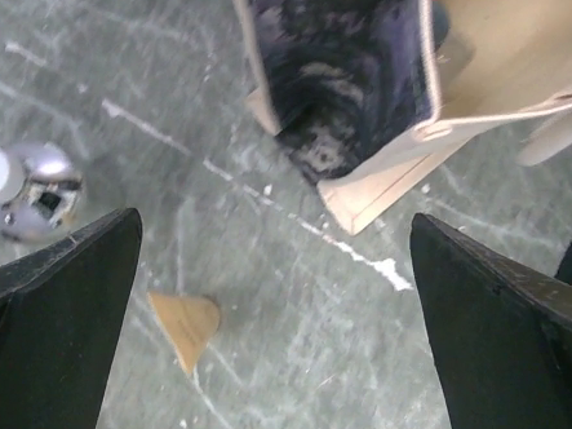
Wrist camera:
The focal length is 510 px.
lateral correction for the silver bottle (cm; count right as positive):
-16.1
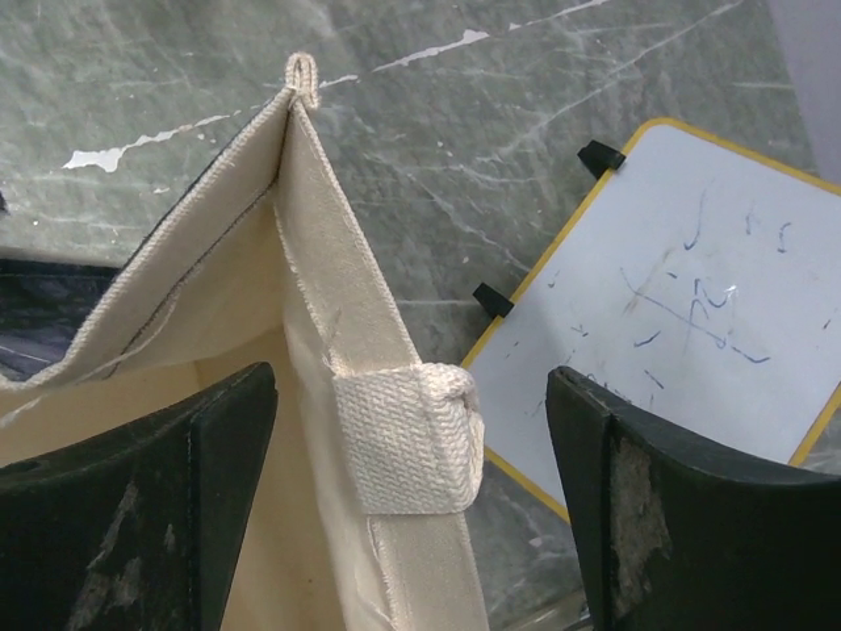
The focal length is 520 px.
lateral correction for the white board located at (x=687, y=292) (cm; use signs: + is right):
18.4
